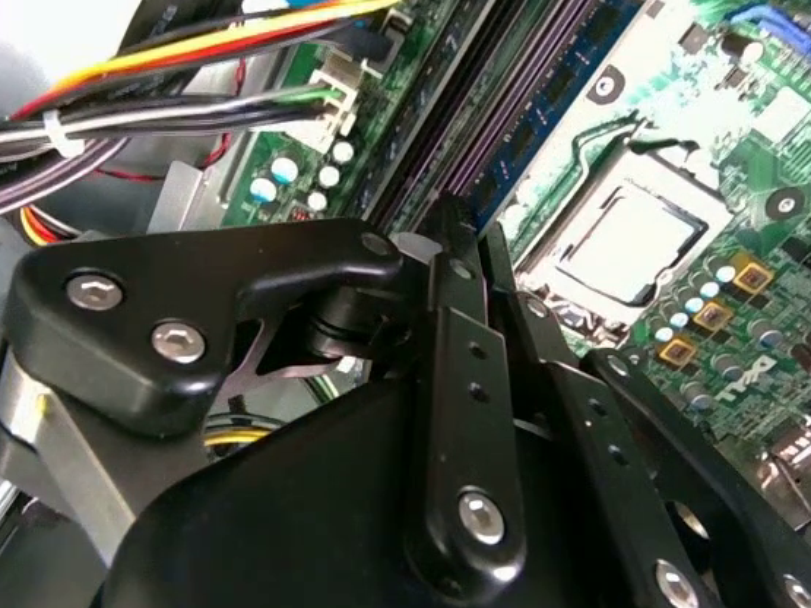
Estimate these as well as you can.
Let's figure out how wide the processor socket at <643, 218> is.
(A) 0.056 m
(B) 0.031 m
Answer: (A)
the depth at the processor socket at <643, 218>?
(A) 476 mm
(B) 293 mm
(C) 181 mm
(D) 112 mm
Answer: (C)
